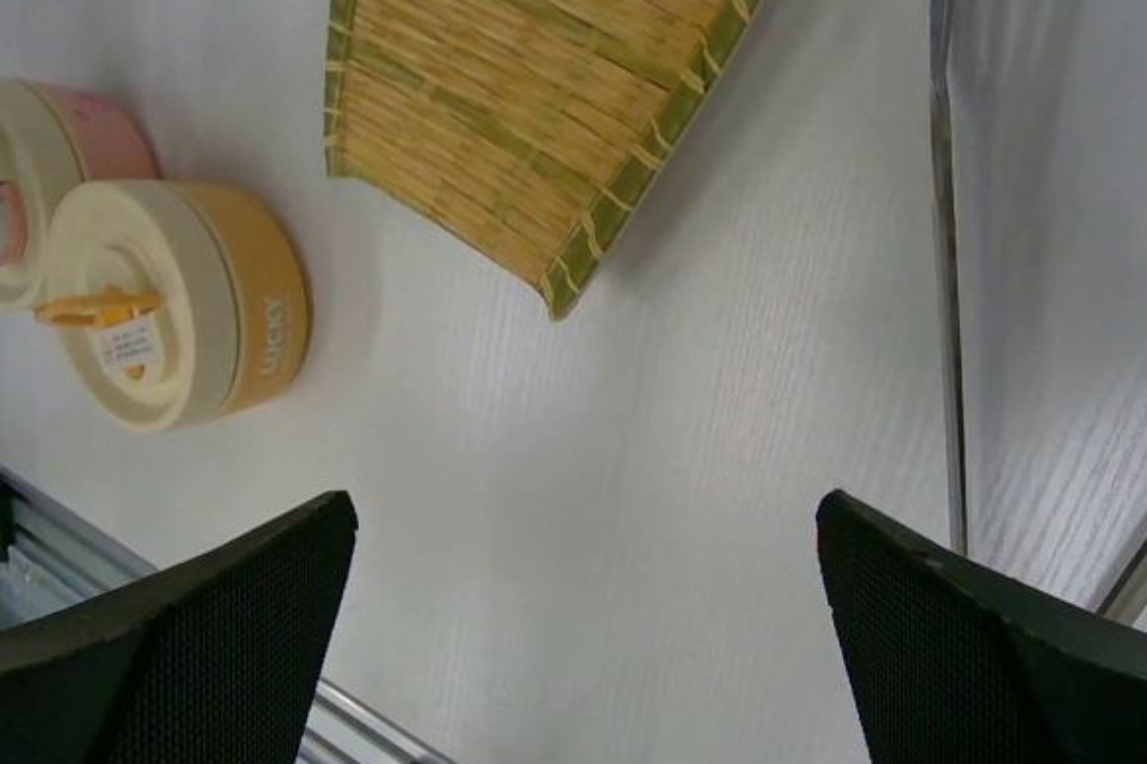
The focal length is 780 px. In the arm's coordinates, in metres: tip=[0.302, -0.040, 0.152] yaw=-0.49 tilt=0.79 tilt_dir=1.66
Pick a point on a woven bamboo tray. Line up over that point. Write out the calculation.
Woven bamboo tray: pixel (523, 71)
Going straight down, the gripper lands at: (779, 381)
Gap right in the image ≈ -0.095 m
Gap up in the image ≈ 0.106 m
Image right, in the arm's axes = (cos(yaw), sin(yaw)) = (cos(-0.49), sin(-0.49)) = (0.882, -0.471)
Image up, in the arm's axes = (-sin(yaw), cos(yaw)) = (0.471, 0.882)
Move = gap right × image right + gap up × image up = -0.095 × (0.882, -0.471) + 0.106 × (0.471, 0.882) = (-0.034, 0.138) m
Goal = tip + move = (0.302, -0.040) + (-0.034, 0.138) = (0.268, 0.098) m
Distance to move = √((-0.034)² + 0.138²) = 0.142 m
Lined up before moving (within 0.02 m)? 0.142 ≥ 0.02, so no
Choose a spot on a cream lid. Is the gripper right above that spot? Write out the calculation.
Cream lid: pixel (22, 162)
Going straight down, the gripper lands at: (779, 381)
Gap right in the image ≈ -0.354 m
Gap up in the image ≈ 0.079 m
Image right, in the arm's axes = (cos(yaw), sin(yaw)) = (cos(-0.49), sin(-0.49)) = (0.882, -0.471)
Image up, in the arm's axes = (-sin(yaw), cos(yaw)) = (0.471, 0.882)
Move = gap right × image right + gap up × image up = -0.354 × (0.882, -0.471) + 0.079 × (0.471, 0.882) = (-0.275, 0.236) m
Goal = tip + move = (0.302, -0.040) + (-0.275, 0.236) = (0.027, 0.196) m
Distance to move = √((-0.275)² + 0.236²) = 0.362 m
Lined up (within 0.02 m)? 0.362 ≥ 0.02, so no
